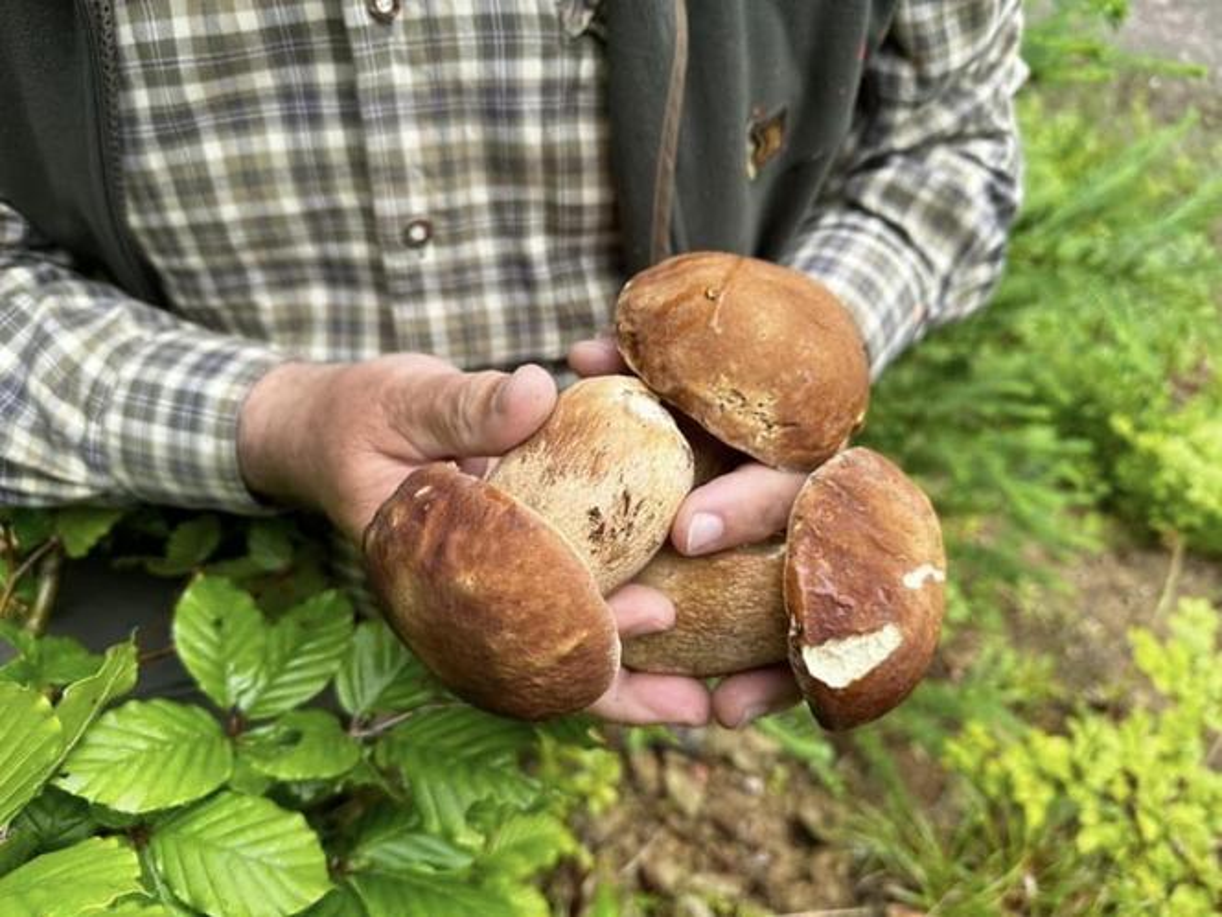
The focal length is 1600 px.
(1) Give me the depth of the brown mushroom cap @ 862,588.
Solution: 0.512 meters
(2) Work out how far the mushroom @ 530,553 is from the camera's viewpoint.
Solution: 0.488 meters
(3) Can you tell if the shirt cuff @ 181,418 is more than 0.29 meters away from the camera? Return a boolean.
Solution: True
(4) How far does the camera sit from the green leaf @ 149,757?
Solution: 0.499 meters
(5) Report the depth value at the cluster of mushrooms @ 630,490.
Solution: 0.526 meters
